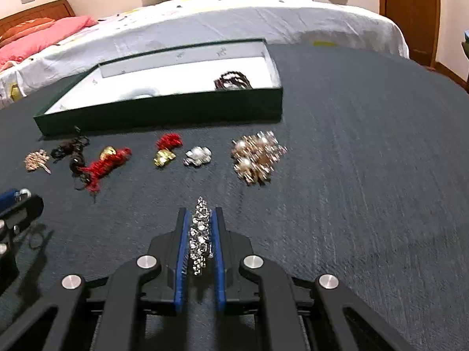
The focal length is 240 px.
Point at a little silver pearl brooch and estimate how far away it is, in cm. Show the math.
Location: (197, 156)
Endpoints: (185, 157), (211, 157)
Apparent size = 211 - 185 = 26 px
Actual size ≈ 2.2 cm
Depth = focal length * actual size / apparent size = 240 * 2.2 / 26 = 20.3 cm
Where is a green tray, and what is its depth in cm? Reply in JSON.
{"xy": [161, 116], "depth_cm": 25.5}
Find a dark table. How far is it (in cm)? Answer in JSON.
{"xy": [359, 197], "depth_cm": 14.5}
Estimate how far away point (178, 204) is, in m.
0.173
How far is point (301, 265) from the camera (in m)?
0.120
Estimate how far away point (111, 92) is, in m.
0.379
